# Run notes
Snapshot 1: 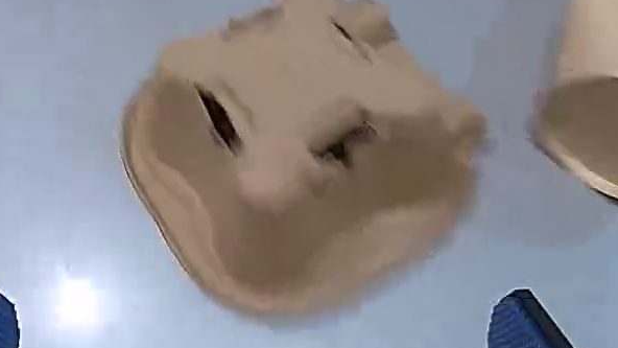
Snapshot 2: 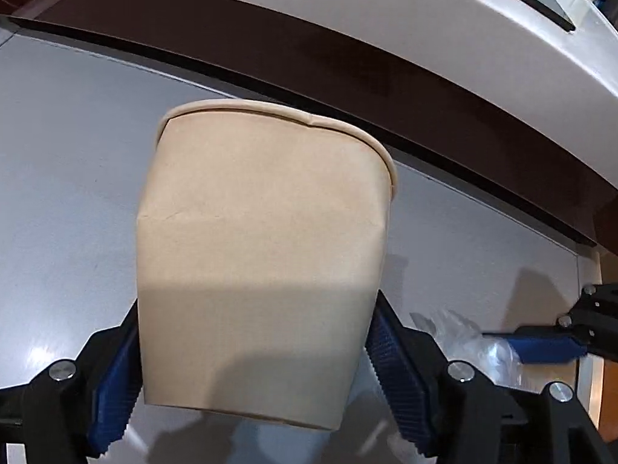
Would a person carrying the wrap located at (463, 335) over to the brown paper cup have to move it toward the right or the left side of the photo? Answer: left
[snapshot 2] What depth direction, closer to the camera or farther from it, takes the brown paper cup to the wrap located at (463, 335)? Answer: farther
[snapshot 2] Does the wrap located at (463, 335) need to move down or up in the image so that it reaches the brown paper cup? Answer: up
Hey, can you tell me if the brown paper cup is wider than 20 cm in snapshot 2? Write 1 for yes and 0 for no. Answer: 0
